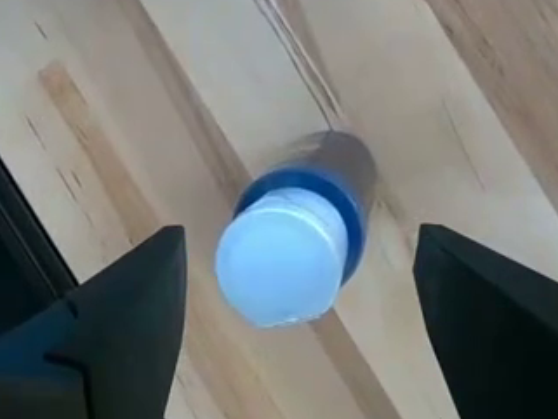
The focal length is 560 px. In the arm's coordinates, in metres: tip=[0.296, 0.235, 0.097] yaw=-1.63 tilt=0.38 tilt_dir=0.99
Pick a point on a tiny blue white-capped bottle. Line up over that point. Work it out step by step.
Tiny blue white-capped bottle: at (294, 249)
Spot straight below the gripper: (315, 235)
Offset right in the image ≈ -0.004 m
Offset up in the image ≈ -0.003 m
Image right, in the arm's axes = (cos(yaw), sin(yaw)) = (cos(-1.63), sin(-1.63)) = (-0.059, -0.998)
Image up, in the arm's axes = (-sin(yaw), cos(yaw)) = (0.998, -0.059)
Move = offset right × image right + offset up × image up = -0.004 × (-0.059, -0.998) + (-0.003) × (0.998, -0.059) = (-0.003, 0.004) m
New position = tip + move = (0.296, 0.235) + (-0.003, 0.004) = (0.293, 0.239) m
Distance to move = √((-0.003)² + 0.004²) = 0.005 m
Already lined up (within 0.02 m)? 0.005 < 0.02, so yes
